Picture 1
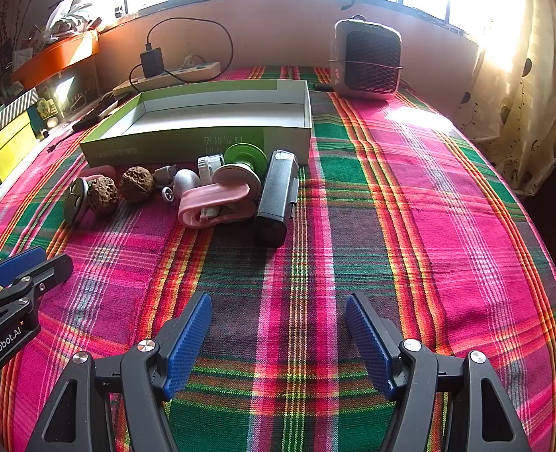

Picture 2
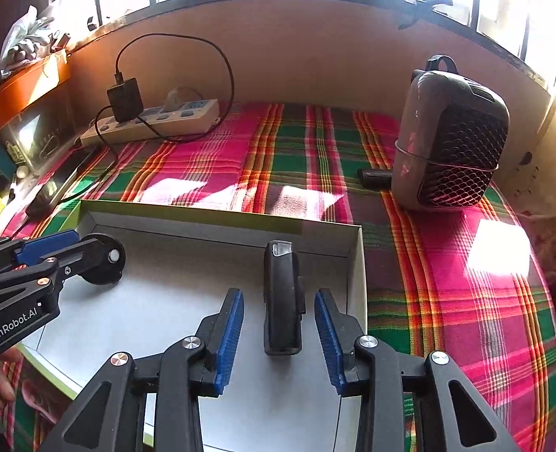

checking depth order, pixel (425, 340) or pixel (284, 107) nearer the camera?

Pixel (425, 340).

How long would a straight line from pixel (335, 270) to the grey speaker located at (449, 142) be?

0.134 m.

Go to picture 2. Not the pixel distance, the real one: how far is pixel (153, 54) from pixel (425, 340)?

0.547 m.

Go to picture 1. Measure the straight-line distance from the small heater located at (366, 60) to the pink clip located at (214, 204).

0.318 m.

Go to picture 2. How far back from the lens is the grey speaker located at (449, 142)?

0.147 m.

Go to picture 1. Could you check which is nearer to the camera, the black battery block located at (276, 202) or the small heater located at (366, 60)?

The black battery block.

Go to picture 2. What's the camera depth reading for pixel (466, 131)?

0.139 m.

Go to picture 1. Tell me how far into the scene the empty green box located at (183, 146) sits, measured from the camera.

0.194 m.

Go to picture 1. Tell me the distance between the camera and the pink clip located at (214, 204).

0.142 m.

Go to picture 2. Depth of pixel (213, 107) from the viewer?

0.326 m.

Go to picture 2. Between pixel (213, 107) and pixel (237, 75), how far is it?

0.090 m.

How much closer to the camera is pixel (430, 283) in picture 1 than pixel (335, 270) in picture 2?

0.039 m.

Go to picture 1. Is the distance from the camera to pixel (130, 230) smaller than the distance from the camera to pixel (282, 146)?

Yep.

